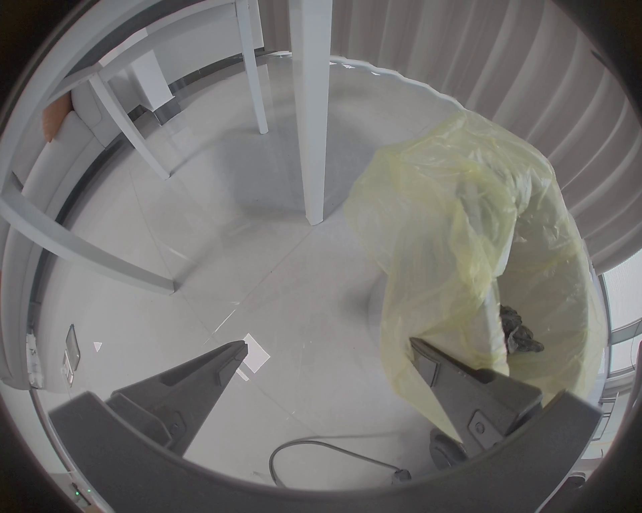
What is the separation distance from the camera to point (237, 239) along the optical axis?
1.068 ft

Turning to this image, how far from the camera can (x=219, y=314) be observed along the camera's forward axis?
278 millimetres

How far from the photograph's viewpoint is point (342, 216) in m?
0.35

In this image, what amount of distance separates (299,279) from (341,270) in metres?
0.08

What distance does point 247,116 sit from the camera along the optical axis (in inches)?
19.22

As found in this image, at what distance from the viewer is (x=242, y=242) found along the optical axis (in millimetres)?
324

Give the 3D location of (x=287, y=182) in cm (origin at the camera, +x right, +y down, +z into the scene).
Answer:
(-7.7, -17.5, 37.7)

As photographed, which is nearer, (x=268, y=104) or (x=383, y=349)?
(x=383, y=349)

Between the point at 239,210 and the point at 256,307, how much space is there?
0.21 m

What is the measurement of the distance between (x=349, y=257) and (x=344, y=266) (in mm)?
19

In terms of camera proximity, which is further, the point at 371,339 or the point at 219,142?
the point at 219,142

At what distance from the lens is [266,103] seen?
527 millimetres

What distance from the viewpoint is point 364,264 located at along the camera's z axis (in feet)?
1.04

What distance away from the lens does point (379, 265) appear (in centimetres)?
31.7

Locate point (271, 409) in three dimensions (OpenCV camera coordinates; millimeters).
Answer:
(-84, 256, 227)

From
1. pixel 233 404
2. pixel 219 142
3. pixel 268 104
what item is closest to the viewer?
pixel 233 404

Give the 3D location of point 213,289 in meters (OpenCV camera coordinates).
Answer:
(-0.203, 0.059, 0.292)

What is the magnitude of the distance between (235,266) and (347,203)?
0.860 feet

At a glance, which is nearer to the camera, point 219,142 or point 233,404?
point 233,404

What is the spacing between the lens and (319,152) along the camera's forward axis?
185 millimetres

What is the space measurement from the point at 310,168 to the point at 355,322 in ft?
0.81

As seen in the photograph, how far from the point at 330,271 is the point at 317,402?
230 mm

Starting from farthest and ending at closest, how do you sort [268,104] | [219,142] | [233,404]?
[268,104]
[219,142]
[233,404]
